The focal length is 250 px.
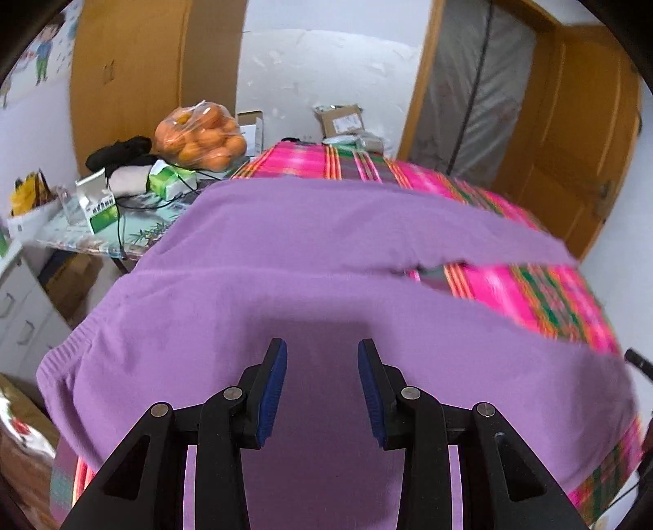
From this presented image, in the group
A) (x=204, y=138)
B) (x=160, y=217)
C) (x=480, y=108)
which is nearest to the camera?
(x=160, y=217)

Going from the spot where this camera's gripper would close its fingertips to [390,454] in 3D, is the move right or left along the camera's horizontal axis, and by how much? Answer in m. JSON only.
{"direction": "right", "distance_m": 0.039}

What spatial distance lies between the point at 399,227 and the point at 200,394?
0.273 m

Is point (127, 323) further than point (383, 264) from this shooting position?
No

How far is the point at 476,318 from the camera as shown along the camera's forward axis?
0.194 m

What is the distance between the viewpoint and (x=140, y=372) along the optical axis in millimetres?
122

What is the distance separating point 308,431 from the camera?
0.125m

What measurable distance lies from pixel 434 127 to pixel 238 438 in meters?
1.799

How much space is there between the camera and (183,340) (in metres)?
0.148

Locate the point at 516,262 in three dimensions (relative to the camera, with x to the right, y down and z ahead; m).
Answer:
(0.296, -0.028, 0.307)

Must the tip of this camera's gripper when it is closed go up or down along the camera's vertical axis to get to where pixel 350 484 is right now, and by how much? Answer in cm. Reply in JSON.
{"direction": "down", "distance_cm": 7.9}

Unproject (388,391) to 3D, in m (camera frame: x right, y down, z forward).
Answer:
(0.022, 0.039, 0.079)

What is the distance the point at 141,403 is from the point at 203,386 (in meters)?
0.045

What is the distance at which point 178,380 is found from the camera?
12.8 cm

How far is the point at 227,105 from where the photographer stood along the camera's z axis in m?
1.025

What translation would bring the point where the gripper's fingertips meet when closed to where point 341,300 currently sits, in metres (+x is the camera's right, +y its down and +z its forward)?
(0.013, -0.019, 0.065)

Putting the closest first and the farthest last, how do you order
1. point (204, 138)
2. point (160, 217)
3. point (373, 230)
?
1. point (373, 230)
2. point (160, 217)
3. point (204, 138)

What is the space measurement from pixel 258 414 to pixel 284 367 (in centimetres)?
3.9

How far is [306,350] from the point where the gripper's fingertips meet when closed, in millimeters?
37

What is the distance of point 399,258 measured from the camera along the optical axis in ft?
0.828

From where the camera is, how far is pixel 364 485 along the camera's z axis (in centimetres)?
10.5

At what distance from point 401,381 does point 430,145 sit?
69.45 inches

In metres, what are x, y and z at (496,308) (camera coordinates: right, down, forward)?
(0.188, 0.031, 0.230)

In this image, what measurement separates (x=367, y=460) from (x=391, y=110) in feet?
4.713

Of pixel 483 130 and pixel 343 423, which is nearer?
pixel 343 423

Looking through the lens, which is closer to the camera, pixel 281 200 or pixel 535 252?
pixel 281 200

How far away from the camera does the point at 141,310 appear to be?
0.157m
